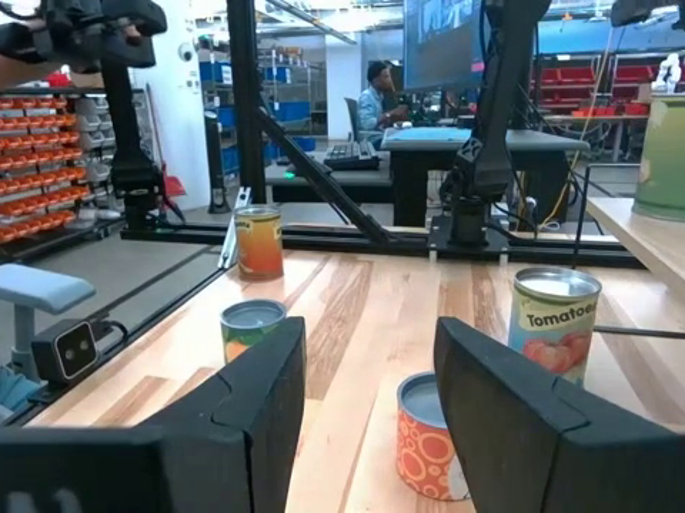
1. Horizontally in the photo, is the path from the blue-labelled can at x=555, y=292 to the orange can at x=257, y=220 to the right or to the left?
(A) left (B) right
(A) left
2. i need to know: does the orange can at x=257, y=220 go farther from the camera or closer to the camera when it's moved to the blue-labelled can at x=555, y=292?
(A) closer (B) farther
(A) closer
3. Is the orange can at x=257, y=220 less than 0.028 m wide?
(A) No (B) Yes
(A) No
